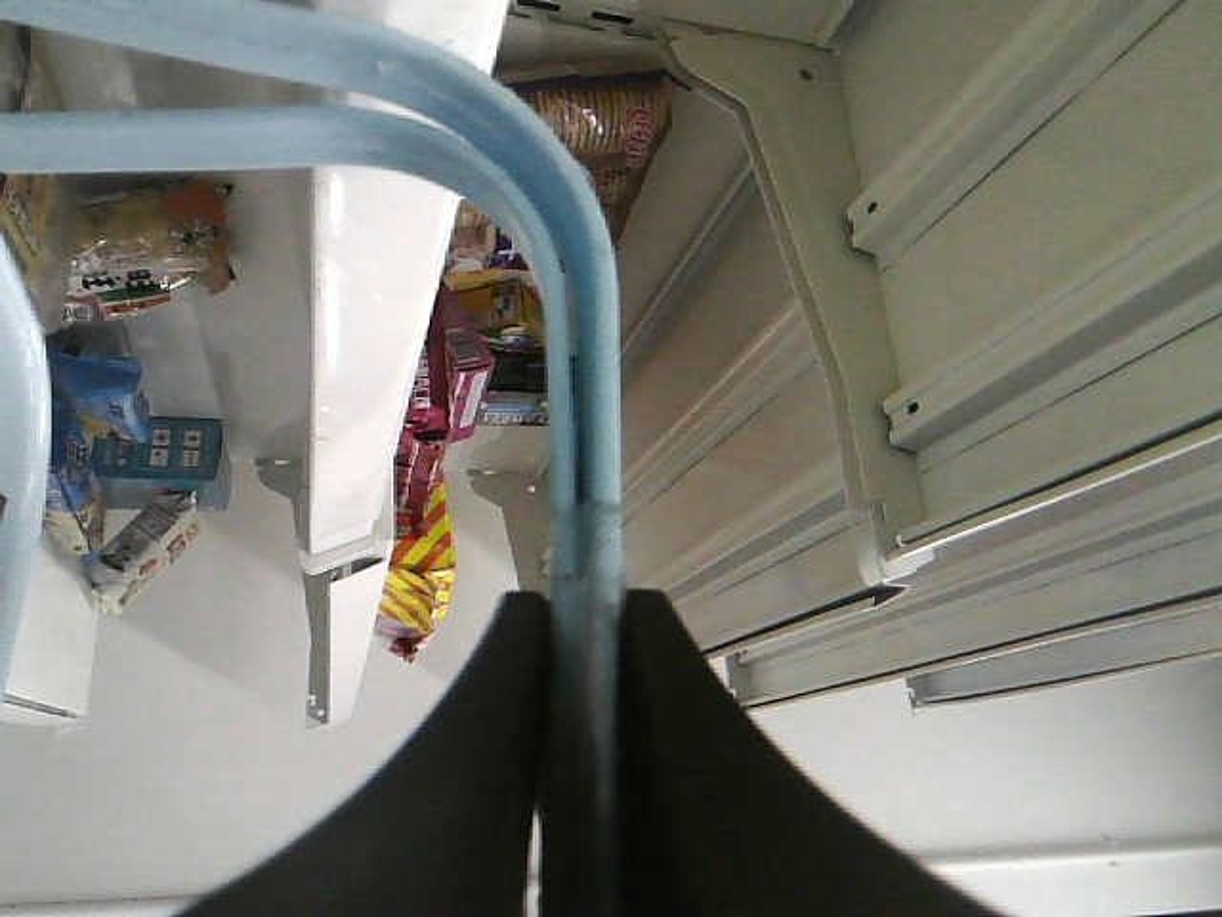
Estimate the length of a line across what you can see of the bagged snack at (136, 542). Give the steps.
Actual size ≈ 6.6 cm
Edge pixels: (123, 529), (160, 568)
Size in the image = sqrt((160 - 123)^2 + (568 - 529)^2) = 54 px
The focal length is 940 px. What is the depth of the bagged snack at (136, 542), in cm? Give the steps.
Distance = focal length * actual size / size in the image = 940 * 6.6 / 54 = 114.9 cm
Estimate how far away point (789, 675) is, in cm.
123.1
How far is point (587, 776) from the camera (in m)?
0.09
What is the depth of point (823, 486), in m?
0.58
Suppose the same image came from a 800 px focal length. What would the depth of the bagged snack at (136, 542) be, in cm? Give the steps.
Distance = focal length * actual size / size in the image = 800 * 6.6 / 54 = 97.8 cm
